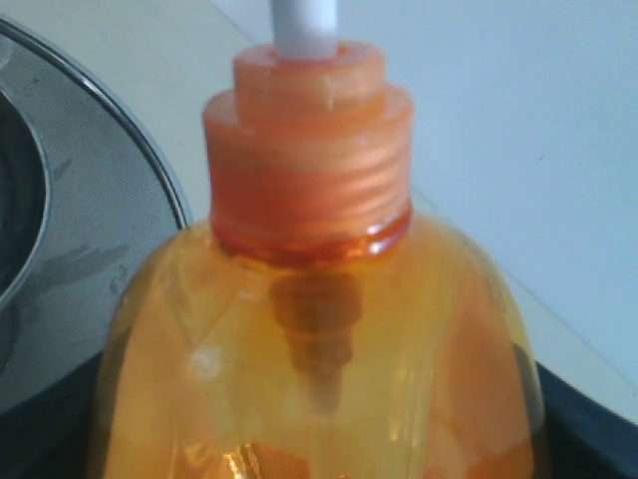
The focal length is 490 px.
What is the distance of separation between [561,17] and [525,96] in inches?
2.12

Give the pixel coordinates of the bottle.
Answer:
(319, 369)

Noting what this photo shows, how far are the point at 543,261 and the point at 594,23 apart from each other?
198 millimetres

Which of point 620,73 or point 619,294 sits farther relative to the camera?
point 619,294

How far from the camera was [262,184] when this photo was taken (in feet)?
1.04

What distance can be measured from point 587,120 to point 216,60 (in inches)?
10.35

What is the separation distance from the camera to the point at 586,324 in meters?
0.44

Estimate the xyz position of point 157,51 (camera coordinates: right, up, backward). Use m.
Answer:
(-0.110, 0.114, -0.340)

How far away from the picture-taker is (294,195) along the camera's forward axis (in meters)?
0.32

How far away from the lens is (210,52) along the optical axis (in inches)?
14.54

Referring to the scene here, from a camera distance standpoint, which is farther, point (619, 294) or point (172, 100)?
point (619, 294)

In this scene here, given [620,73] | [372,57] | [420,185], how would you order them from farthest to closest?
[420,185] → [372,57] → [620,73]

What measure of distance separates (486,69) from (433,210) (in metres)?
0.13

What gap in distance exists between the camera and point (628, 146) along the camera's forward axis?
32.9 cm

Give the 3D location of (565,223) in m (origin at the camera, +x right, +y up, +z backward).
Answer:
(0.192, -0.004, -0.385)

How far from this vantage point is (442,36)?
1.094 ft

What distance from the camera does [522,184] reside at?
37.8 centimetres

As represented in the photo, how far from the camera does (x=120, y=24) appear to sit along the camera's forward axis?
1.095ft
